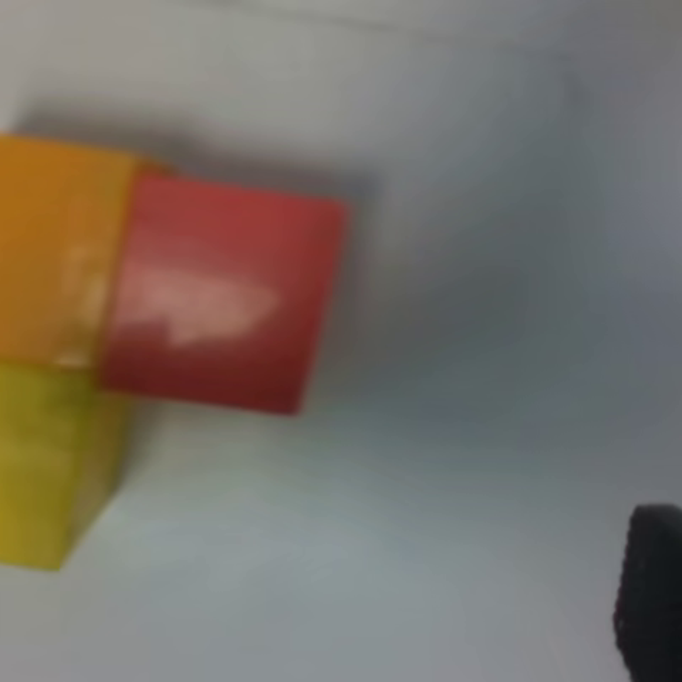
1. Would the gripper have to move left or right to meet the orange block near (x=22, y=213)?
left
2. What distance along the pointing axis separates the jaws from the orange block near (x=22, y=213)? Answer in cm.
5.3 centimetres
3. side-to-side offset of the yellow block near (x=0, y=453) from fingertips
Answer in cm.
left by 4.8 centimetres
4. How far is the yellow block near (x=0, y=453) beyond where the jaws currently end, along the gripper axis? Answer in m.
0.039 metres
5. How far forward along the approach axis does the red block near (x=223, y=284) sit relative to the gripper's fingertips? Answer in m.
0.049 metres
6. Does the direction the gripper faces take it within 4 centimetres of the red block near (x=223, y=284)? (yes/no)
yes
